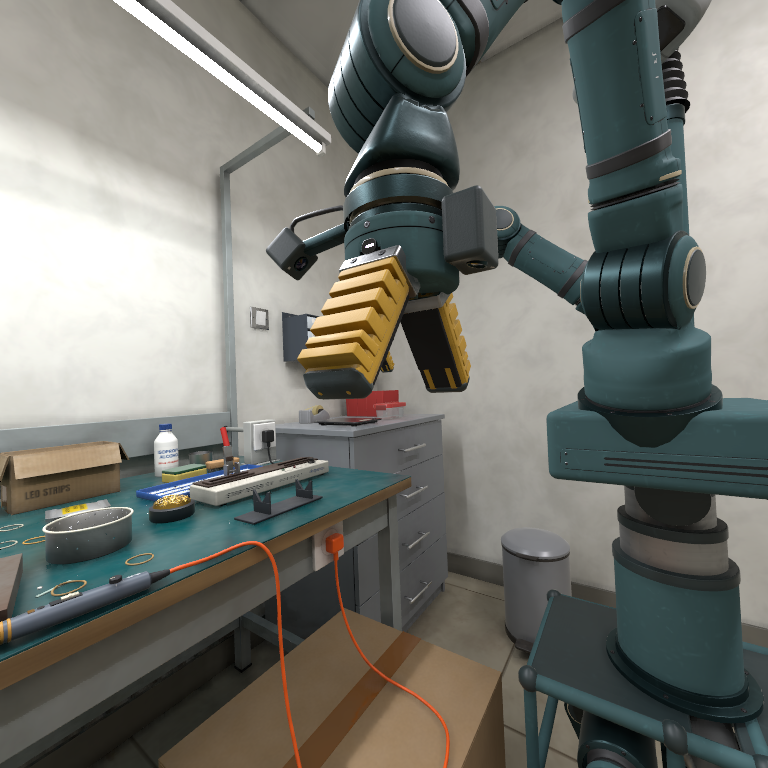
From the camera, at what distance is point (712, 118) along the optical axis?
1.29 meters

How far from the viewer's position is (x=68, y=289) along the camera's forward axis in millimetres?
962

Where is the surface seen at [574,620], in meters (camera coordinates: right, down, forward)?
(0.383, 0.475, 0.710)

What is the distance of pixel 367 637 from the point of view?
0.80 metres

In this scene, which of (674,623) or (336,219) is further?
(336,219)

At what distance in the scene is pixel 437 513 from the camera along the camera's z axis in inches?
64.14

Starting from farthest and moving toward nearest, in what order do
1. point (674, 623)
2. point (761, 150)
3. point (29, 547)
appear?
point (761, 150)
point (29, 547)
point (674, 623)

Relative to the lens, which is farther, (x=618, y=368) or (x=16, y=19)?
(x=16, y=19)

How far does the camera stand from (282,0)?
1458 mm

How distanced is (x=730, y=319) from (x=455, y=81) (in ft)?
5.28

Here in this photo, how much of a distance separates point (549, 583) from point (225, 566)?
1213 mm

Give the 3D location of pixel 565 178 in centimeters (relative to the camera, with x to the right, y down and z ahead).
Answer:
(80.4, -91.0, 156.4)

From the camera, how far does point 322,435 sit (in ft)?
3.97

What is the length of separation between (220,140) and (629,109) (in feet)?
4.85

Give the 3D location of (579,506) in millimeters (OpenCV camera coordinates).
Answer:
(853, 535, 1543)

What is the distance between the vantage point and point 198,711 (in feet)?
3.61

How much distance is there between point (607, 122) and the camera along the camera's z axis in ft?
1.24

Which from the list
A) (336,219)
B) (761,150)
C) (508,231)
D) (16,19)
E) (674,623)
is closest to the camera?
(674,623)

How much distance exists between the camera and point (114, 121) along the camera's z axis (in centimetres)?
106.8

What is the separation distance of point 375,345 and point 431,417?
145.9 cm

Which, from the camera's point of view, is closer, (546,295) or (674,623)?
(674,623)

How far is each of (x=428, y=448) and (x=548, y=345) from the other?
720mm

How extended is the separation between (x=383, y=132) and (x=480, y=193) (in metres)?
0.06
